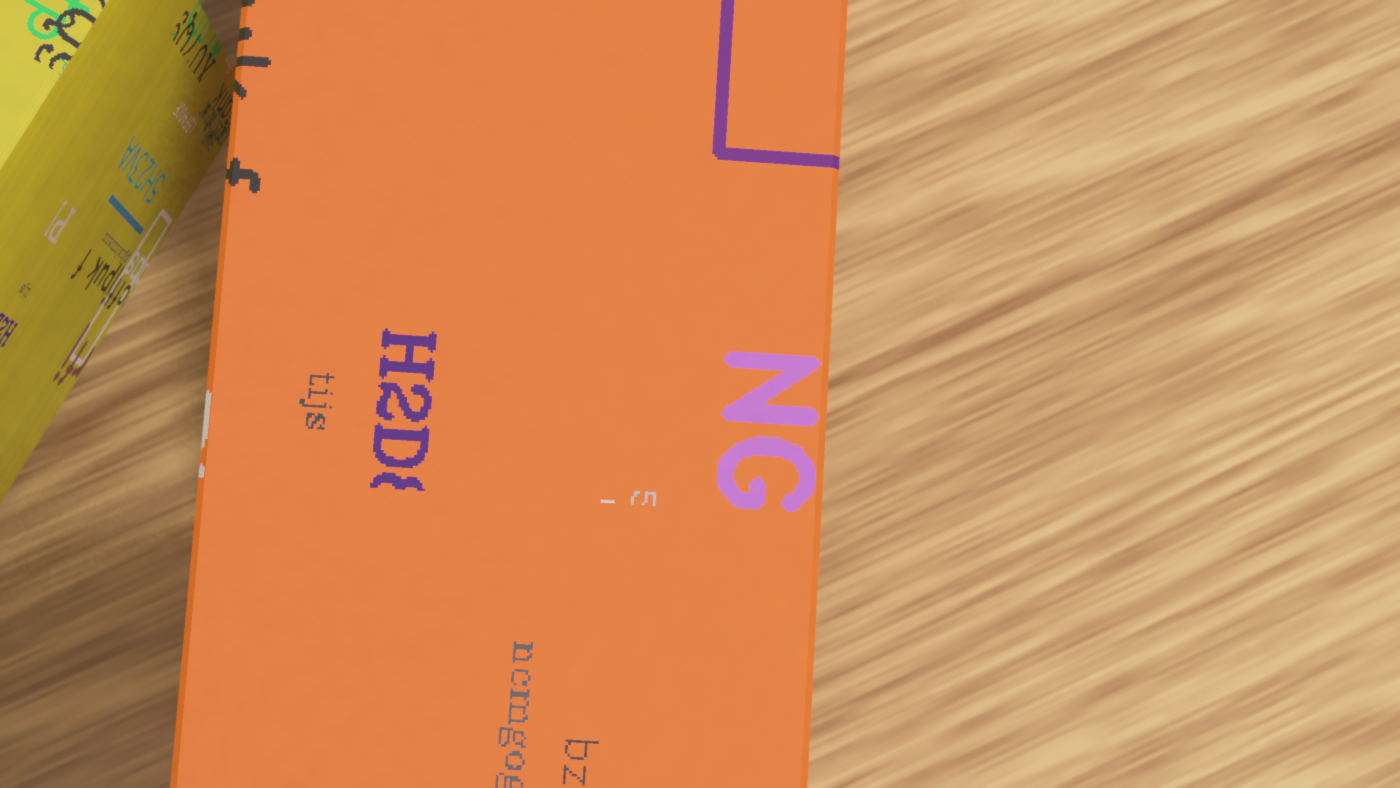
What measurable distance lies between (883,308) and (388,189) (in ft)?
0.330

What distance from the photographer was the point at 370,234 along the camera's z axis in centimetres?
24.5

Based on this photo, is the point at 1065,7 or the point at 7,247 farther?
the point at 1065,7

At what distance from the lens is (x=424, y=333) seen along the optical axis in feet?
0.800

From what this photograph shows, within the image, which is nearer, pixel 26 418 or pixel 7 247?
pixel 7 247

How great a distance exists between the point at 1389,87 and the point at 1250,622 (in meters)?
0.083

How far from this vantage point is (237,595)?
0.784 ft

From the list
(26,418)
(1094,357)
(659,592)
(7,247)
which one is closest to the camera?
(659,592)

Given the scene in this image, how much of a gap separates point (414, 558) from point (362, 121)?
0.159ft

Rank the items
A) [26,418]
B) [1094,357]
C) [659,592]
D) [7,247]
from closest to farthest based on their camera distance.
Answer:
[659,592] < [7,247] < [26,418] < [1094,357]

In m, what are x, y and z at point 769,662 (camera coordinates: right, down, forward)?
(0.007, 0.029, 0.241)

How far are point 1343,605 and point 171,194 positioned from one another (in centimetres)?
17.6

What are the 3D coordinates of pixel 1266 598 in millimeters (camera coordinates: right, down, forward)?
(81, 29, 322)

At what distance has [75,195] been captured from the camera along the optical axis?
275 millimetres

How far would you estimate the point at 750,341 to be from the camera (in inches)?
9.67

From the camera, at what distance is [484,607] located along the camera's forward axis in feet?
0.787

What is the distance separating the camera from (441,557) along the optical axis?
241mm

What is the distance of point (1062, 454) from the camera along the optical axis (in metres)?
0.324

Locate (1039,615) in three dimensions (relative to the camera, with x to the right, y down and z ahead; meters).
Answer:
(0.048, 0.032, 0.320)

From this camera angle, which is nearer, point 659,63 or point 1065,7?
point 659,63

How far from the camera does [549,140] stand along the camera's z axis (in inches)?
9.74

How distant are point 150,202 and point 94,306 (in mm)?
16
